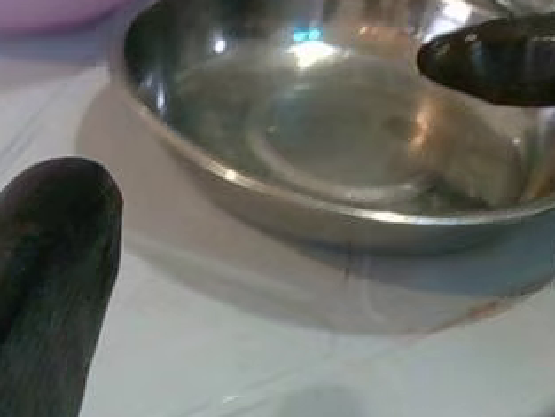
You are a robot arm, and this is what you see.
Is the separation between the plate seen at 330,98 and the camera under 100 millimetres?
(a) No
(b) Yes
(a) No
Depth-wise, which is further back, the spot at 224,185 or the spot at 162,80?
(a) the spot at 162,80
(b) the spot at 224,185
(a) the spot at 162,80
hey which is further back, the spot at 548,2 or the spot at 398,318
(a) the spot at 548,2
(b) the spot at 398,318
(a) the spot at 548,2
